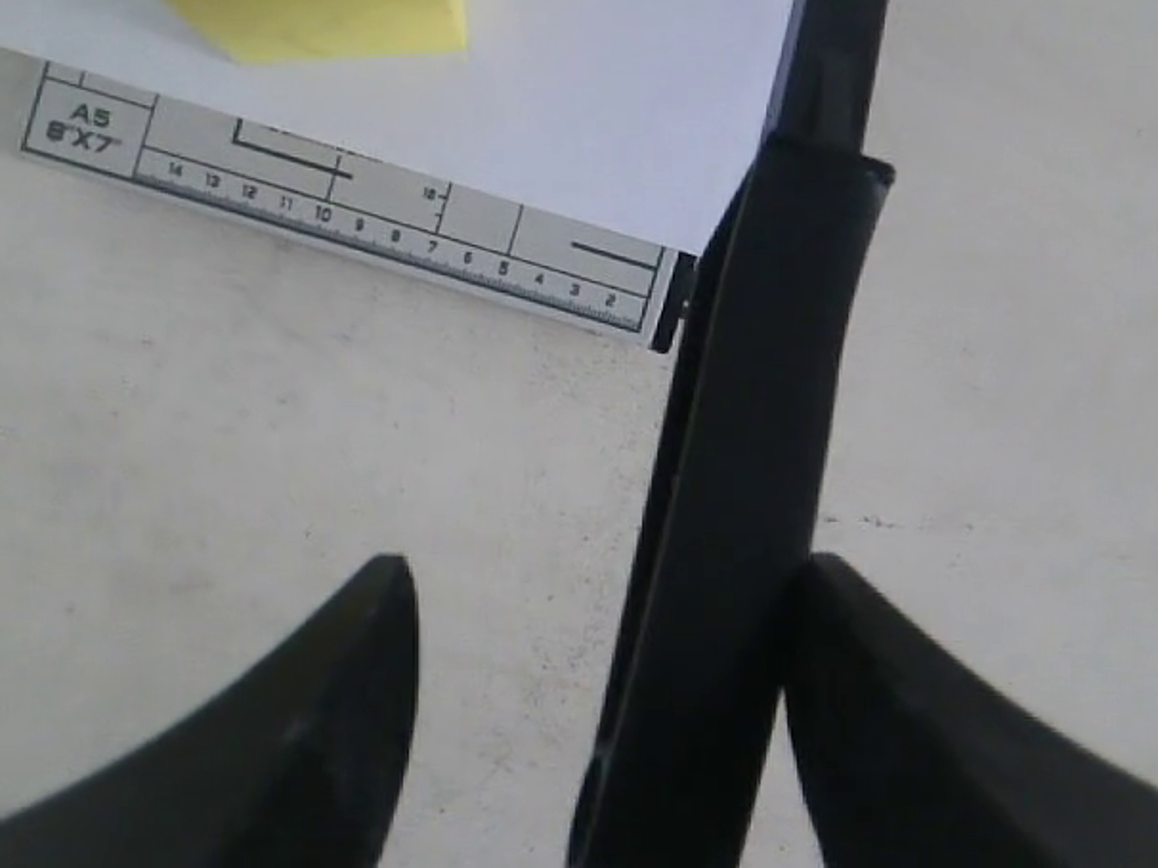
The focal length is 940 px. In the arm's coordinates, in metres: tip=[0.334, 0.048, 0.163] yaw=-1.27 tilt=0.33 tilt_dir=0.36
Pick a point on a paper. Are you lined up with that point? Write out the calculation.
Paper: pixel (604, 98)
Spot straight below the gripper: (604, 618)
Error right in the image ≈ -0.002 m
Error up in the image ≈ 0.100 m
Image right, in the arm's axes = (cos(yaw), sin(yaw)) = (cos(-1.27), sin(-1.27)) = (0.296, -0.955)
Image up, in the arm's axes = (-sin(yaw), cos(yaw)) = (0.955, 0.296)
Move = error right * image right + error up * image up = -0.002 * (0.296, -0.955) + 0.100 * (0.955, 0.296) = (0.095, 0.032) m
Goal = tip + move = (0.334, 0.048) + (0.095, 0.032) = (0.429, 0.080) m
Distance to move = sqrt(0.095^2 + 0.032^2) = 0.100 m
Lined up (within 0.02 m)? 0.100 >= 0.02, so no
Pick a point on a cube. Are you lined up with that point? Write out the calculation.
Cube: pixel (270, 6)
Spot straight below the gripper: (604, 618)
Error right in the image ≈ -0.077 m
Error up in the image ≈ 0.108 m
Image right, in the arm's axes = (cos(yaw), sin(yaw)) = (cos(-1.27), sin(-1.27)) = (0.296, -0.955)
Image up, in the arm's axes = (-sin(yaw), cos(yaw)) = (0.955, 0.296)
Move = error right * image right + error up * image up = -0.077 * (0.296, -0.955) + 0.108 * (0.955, 0.296) = (0.080, 0.106) m
Goal = tip + move = (0.334, 0.048) + (0.080, 0.106) = (0.414, 0.154) m
Distance to move = sqrt(0.080^2 + 0.106^2) = 0.133 m
Lined up (within 0.02 m)? 0.133 >= 0.02, so no
